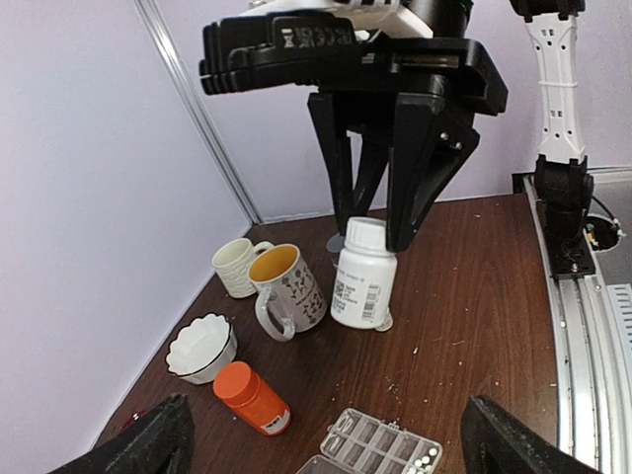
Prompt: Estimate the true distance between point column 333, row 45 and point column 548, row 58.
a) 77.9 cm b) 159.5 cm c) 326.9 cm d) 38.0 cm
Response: d) 38.0 cm

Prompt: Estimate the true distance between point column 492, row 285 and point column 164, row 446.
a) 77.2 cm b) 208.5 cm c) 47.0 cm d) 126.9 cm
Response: c) 47.0 cm

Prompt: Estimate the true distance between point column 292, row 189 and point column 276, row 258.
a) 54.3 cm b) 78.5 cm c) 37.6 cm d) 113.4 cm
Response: c) 37.6 cm

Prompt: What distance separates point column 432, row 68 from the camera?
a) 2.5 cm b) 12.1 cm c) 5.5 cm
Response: b) 12.1 cm

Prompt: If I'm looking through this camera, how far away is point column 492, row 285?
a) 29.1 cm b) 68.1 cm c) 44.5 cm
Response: c) 44.5 cm

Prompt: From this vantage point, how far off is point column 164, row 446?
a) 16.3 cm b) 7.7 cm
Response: b) 7.7 cm

